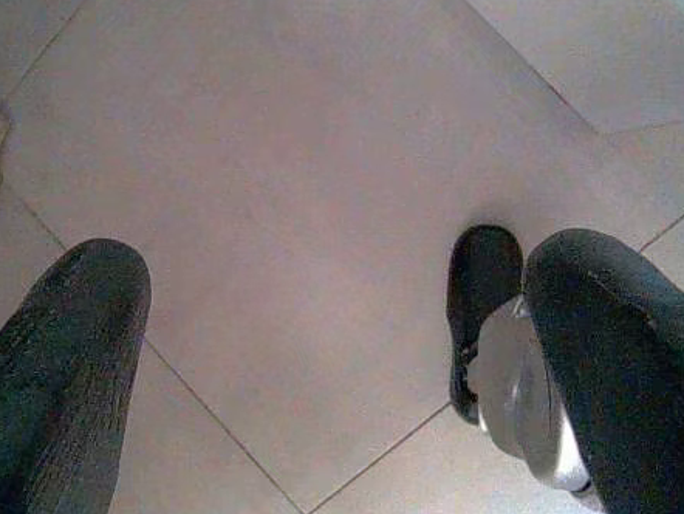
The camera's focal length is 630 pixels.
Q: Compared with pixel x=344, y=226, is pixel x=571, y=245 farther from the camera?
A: nope
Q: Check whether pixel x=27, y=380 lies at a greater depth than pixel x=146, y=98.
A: nope
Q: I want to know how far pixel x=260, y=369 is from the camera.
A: 63.5 centimetres
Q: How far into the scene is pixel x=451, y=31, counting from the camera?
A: 57.1 centimetres
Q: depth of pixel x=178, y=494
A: 66.4 centimetres
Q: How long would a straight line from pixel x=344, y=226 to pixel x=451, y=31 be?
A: 20.2 centimetres
